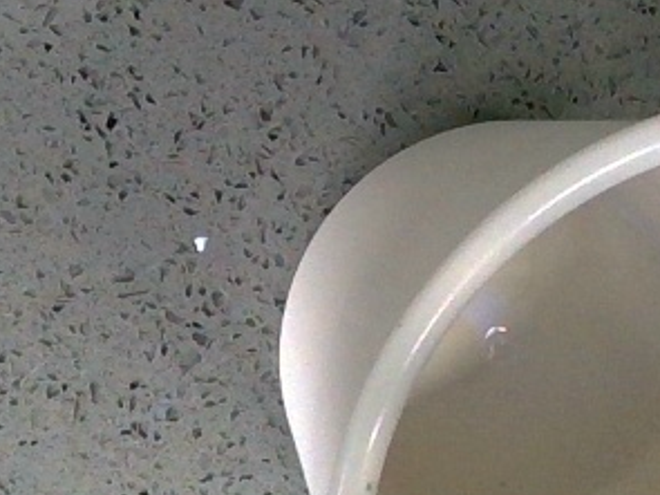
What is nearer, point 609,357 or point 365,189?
point 365,189

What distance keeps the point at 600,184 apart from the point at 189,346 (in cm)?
10.0

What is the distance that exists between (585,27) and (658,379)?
2.78 inches

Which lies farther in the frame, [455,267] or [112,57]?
[112,57]

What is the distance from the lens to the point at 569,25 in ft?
0.577

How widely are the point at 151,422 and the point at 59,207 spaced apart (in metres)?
0.044

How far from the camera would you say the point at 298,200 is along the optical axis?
170mm

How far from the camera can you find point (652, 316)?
18.2 cm

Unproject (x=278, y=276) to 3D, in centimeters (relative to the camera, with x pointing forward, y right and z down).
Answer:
(17.1, -1.0, 0.5)

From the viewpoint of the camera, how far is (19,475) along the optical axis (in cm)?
16.6

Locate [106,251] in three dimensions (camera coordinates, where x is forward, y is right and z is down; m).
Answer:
(0.164, -0.042, 0.001)

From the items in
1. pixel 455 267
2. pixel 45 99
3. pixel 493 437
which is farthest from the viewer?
pixel 493 437

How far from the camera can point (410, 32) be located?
6.69 inches

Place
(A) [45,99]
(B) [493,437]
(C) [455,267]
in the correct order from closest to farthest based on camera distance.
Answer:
(C) [455,267], (A) [45,99], (B) [493,437]

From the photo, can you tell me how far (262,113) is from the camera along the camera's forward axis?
0.545 ft

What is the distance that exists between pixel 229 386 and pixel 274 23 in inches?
2.72

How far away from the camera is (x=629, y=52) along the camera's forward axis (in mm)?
179

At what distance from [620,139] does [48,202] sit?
108mm

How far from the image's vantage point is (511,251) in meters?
0.087

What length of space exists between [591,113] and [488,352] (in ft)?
0.167

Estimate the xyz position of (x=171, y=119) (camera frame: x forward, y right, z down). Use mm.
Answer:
(163, -30, -24)

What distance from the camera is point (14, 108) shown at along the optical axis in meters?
0.158
